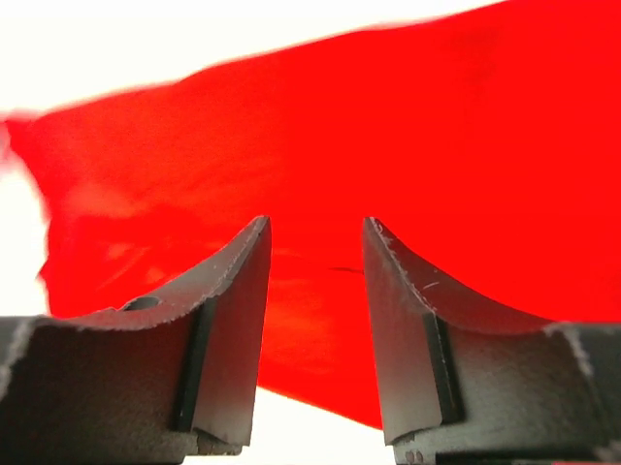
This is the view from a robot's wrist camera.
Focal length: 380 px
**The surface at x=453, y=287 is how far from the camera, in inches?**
It's roughly 3.2 inches from the lens.

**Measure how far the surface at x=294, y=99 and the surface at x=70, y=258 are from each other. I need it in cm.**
I'd say 30.4 centimeters.

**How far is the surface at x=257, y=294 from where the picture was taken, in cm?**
Roughly 11.2 centimeters.

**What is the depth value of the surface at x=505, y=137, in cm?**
17.3 centimeters or so.

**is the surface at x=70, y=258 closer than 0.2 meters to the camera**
No.

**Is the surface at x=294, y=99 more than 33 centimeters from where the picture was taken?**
No.

